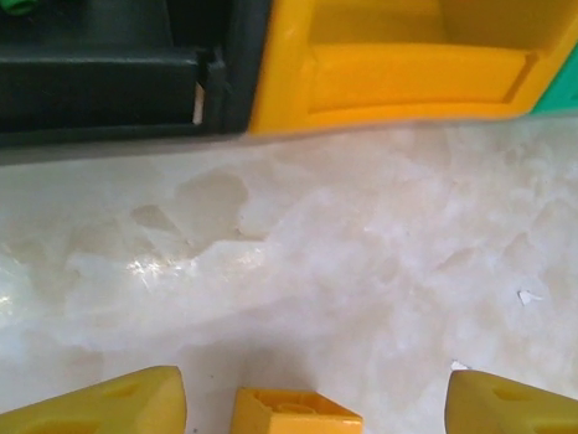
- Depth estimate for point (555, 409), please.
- About 7.1 centimetres.
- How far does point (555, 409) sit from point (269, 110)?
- Roughly 10.1 centimetres.
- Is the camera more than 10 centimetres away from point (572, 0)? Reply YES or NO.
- YES.
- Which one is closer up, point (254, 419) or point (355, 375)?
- Point (254, 419).
